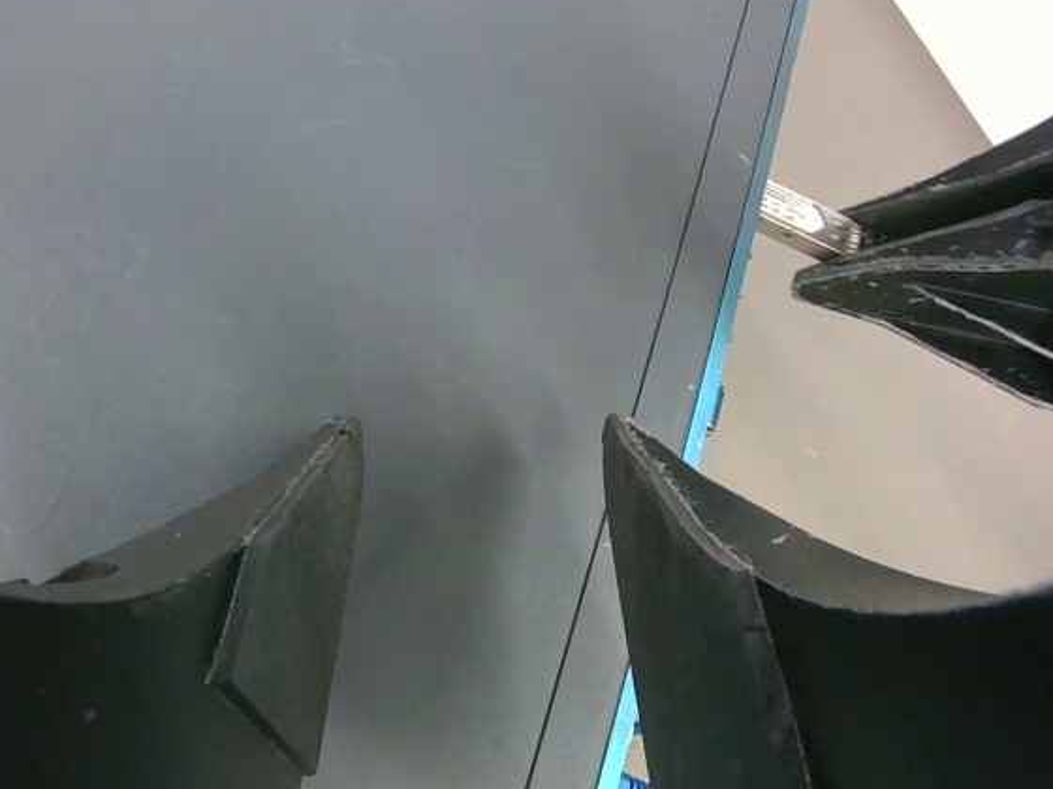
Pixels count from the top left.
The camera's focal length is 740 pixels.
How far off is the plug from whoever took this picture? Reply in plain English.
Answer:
Depth: 217 millimetres.
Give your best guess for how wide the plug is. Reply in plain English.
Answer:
I'd put it at 15 millimetres.
